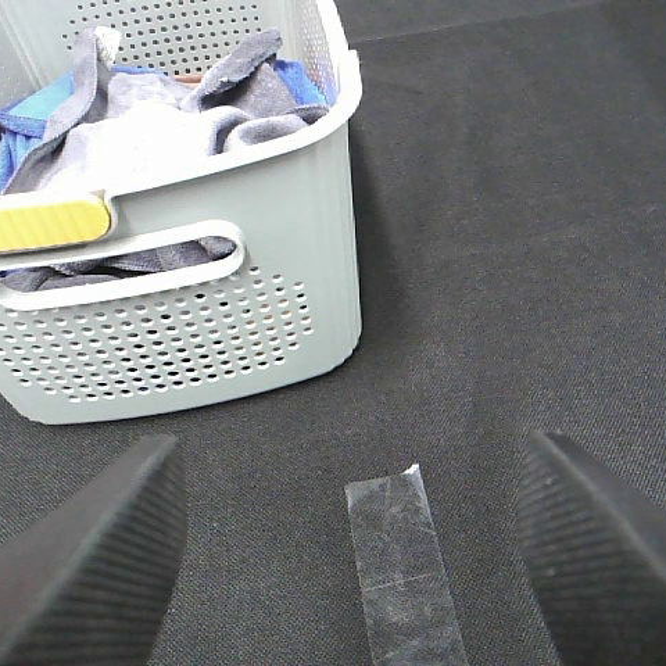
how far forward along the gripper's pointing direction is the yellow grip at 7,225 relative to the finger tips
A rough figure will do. approx. 18 cm
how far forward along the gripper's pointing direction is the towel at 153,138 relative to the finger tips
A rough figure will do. approx. 33 cm
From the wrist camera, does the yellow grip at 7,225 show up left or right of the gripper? left
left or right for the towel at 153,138 left
